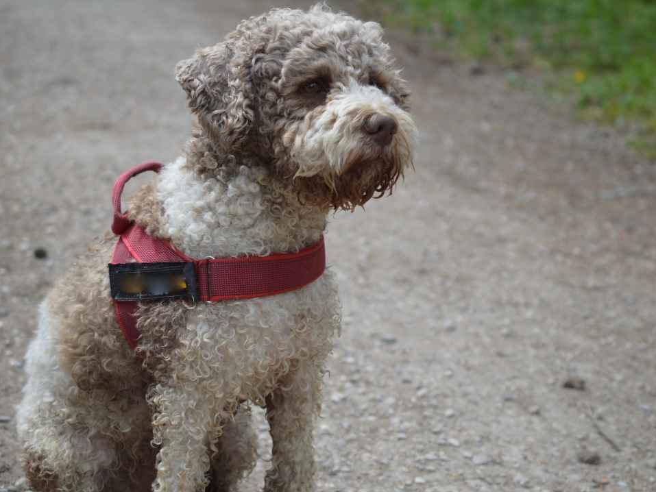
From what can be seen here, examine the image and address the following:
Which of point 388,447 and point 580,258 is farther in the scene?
point 580,258

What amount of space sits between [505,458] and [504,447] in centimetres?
9

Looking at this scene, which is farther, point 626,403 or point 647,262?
point 647,262

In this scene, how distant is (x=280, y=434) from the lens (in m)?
2.85

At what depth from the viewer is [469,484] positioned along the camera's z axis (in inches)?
137

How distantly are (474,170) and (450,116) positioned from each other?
1.31m

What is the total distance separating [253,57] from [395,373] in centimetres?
233

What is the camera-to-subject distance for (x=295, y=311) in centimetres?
255

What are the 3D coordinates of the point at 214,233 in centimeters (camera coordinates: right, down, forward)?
(-34, -4, 249)

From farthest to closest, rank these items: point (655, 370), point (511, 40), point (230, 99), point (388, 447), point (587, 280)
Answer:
point (511, 40) > point (587, 280) > point (655, 370) > point (388, 447) > point (230, 99)

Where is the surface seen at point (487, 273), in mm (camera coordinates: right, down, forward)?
(1061, 181, 5496)

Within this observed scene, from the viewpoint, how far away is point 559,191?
685 centimetres

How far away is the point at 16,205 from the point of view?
18.6 feet

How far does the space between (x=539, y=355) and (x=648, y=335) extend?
79 cm

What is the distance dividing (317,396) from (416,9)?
924cm

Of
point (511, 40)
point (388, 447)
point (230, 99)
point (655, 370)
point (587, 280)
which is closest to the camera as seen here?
point (230, 99)

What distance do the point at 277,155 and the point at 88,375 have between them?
3.10ft

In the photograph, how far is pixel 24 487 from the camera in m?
3.23

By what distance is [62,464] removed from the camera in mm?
2711

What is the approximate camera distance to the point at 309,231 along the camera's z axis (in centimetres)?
259

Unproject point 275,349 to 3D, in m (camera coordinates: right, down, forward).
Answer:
(-0.16, 0.32, 2.53)

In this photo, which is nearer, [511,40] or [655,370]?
[655,370]

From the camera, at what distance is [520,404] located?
4.11 metres
